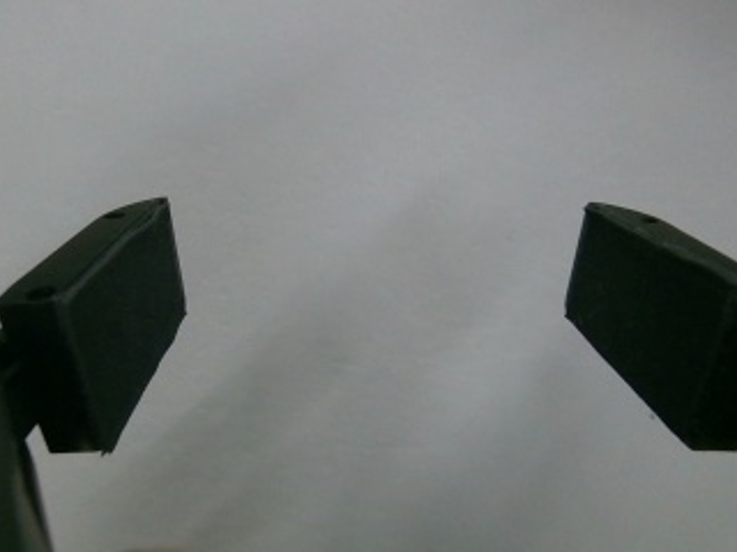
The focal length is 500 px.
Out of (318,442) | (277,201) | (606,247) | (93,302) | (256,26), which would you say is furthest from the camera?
(256,26)

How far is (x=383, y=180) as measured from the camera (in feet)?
0.549

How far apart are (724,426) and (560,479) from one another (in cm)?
7.1

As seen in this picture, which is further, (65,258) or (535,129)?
(535,129)

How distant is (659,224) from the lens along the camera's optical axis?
92 mm

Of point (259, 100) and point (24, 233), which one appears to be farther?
point (259, 100)

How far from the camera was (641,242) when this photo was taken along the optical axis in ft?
0.279

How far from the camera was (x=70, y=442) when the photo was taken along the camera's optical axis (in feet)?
0.236

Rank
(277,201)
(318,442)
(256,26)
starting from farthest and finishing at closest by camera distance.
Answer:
(256,26) → (277,201) → (318,442)

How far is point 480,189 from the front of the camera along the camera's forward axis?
169 millimetres

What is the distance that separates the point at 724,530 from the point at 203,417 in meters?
0.145

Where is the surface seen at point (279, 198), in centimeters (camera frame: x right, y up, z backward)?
(-2.9, 2.5, -16.2)

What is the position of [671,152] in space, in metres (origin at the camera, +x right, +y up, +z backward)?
(0.107, 0.044, -0.180)

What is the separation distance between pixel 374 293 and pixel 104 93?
11.9 centimetres

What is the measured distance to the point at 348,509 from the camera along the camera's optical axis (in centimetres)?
13.2

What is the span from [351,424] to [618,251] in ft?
0.274

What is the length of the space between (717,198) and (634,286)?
0.118 meters

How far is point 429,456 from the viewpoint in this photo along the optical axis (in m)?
0.139

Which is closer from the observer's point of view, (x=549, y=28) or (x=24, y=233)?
(x=24, y=233)

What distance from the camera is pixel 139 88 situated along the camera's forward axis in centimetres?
17.3

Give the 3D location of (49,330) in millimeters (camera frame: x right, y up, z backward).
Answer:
(-43, -7, -64)

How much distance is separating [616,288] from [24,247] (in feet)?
0.533

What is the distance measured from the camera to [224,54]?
0.181 m
